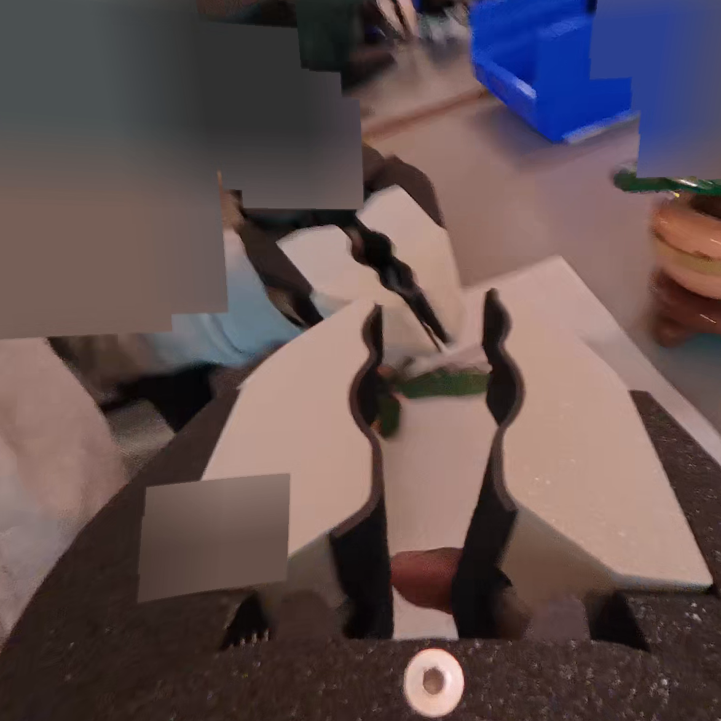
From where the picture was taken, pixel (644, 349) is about 255mm away.
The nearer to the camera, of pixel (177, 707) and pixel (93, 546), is pixel (177, 707).
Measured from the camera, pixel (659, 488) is 69mm away.
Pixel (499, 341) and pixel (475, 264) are 287mm apart.
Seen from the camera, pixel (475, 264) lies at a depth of 373mm.
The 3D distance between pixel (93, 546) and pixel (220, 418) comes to 26mm.
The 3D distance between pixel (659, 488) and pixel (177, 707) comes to 65mm.
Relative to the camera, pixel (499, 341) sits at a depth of 102mm.
